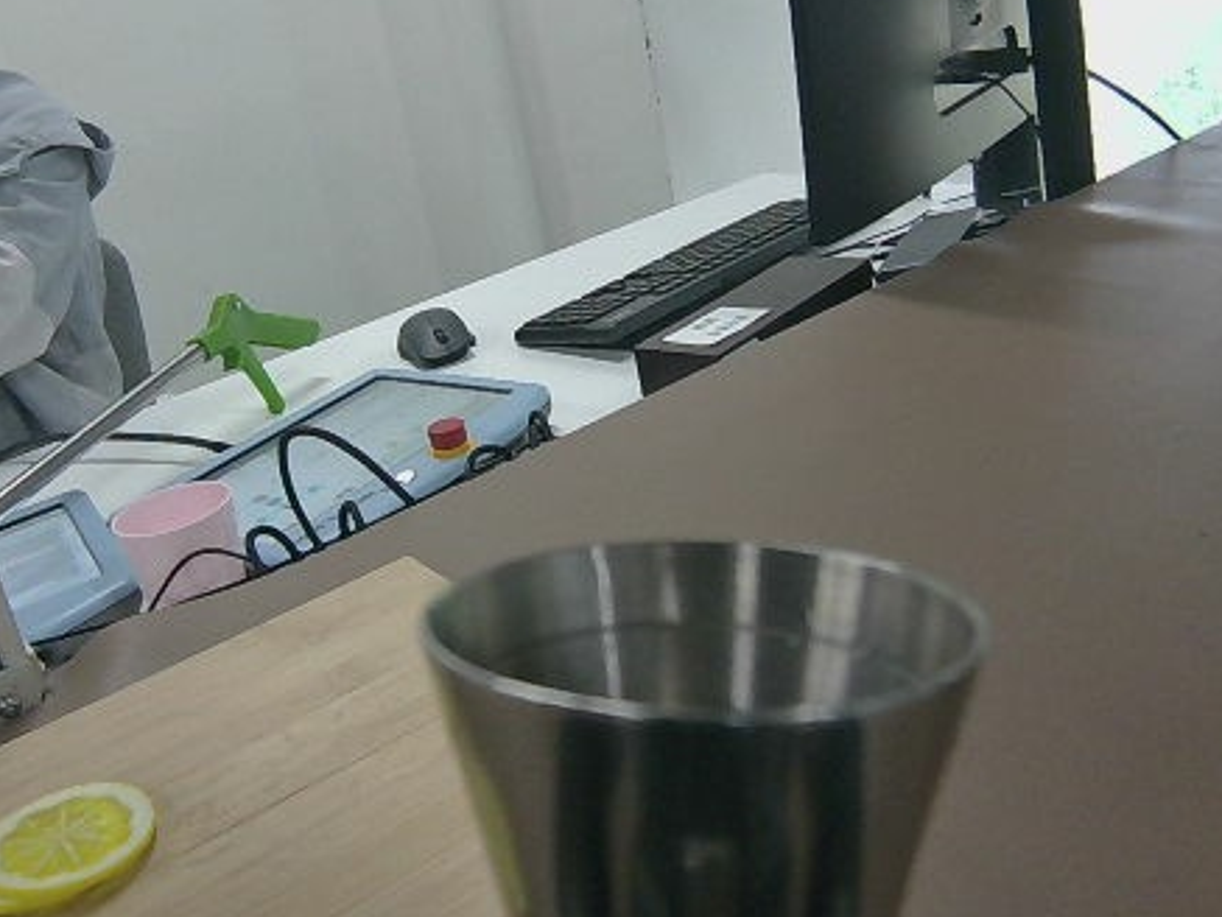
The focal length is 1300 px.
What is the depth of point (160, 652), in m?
0.59
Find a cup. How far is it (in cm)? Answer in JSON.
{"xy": [703, 733], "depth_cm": 8.5}
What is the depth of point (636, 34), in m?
2.32
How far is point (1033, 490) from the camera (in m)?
0.59
